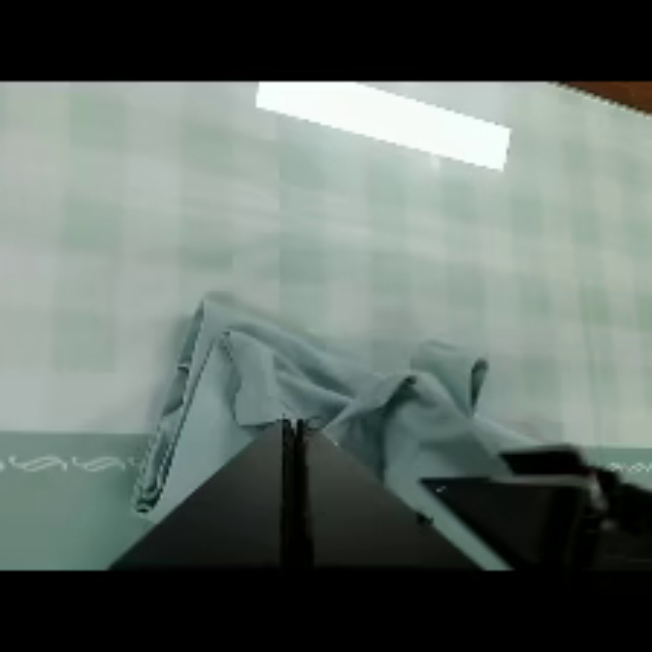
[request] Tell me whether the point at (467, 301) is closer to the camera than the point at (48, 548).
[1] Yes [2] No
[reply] [2]
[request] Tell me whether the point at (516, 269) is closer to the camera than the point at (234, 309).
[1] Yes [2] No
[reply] [2]
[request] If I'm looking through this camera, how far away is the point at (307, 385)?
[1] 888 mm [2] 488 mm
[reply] [2]
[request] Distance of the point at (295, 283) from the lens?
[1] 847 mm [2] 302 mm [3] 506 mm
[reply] [3]
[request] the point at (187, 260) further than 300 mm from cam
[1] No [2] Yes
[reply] [2]
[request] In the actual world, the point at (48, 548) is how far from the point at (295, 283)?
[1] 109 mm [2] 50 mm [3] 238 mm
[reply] [3]
